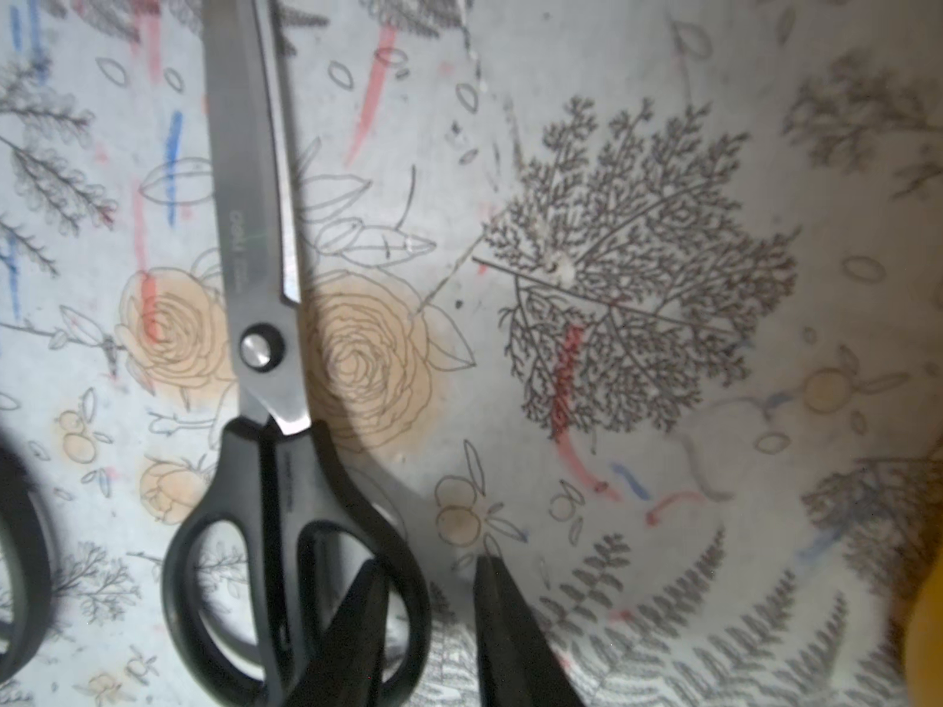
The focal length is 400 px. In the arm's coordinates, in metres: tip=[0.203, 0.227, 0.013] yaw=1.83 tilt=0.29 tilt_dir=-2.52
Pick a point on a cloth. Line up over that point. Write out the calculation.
Cloth: pixel (650, 219)
Spot straight below the gripper: (433, 579)
Offset right in the image ≈ 0.041 m
Offset up in the image ≈ 0.077 m
Image right, in the arm's axes = (cos(yaw), sin(yaw)) = (cos(1.83), sin(1.83)) = (-0.256, 0.967)
Image up, in the arm's axes = (-sin(yaw), cos(yaw)) = (-0.967, -0.256)
Move = offset right * image right + offset up * image up = 0.041 * (-0.256, 0.967) + 0.077 * (-0.967, -0.256) = (-0.085, 0.020) m
New position = tip + move = (0.203, 0.227) + (-0.085, 0.020) = (0.118, 0.247) m
Length of the move = sqrt((-0.085)^2 + 0.020^2) = 0.087 m
Already lined up (within 0.02 m)? 0.087 >= 0.02, so no
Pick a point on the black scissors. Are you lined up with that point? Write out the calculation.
Black scissors: pixel (281, 489)
Spot straight below the gripper: (433, 579)
Offset right in the image ≈ -0.033 m
Offset up in the image ≈ 0.022 m
Image right, in the arm's axes = (cos(yaw), sin(yaw)) = (cos(1.83), sin(1.83)) = (-0.256, 0.967)
Image up, in the arm's axes = (-sin(yaw), cos(yaw)) = (-0.967, -0.256)
Move = offset right * image right + offset up * image up = -0.033 * (-0.256, 0.967) + 0.022 * (-0.967, -0.256) = (-0.013, -0.038) m
New position = tip + move = (0.203, 0.227) + (-0.013, -0.038) = (0.190, 0.189) m
Length of the move = sqrt((-0.013)^2 + (-0.038)^2) = 0.040 m
Lined up (within 0.02 m)? 0.040 >= 0.02, so no
